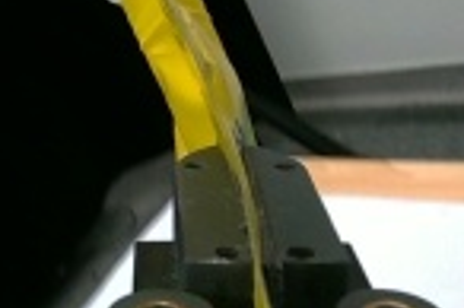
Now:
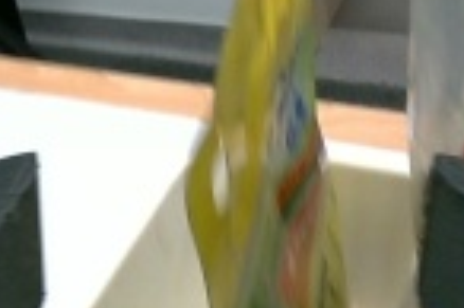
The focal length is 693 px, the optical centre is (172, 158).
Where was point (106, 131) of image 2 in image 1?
[406, 226]
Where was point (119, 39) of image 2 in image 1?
[380, 92]
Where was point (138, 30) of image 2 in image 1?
[398, 80]
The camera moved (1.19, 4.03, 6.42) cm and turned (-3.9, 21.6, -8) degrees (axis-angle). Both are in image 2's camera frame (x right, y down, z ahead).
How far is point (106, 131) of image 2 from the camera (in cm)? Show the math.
Match in image 1: (406, 226)
Lens distortion: small
Without the rotation = (406, 226) rotated by (3.9, -21.6, 8) degrees = (129, 188)
Shift in y = 188 - 131 = 57 px
Pixels from centre = 188 - 158 = 30 px
Depth = (focal length × move down - pixels from centre × move ahead) / shift = (693 × 4.03 - 30 × 6.42) / 57 = (2792.79 - 192.6) / 57 = 2600.19 / 57 = 45.6 cm
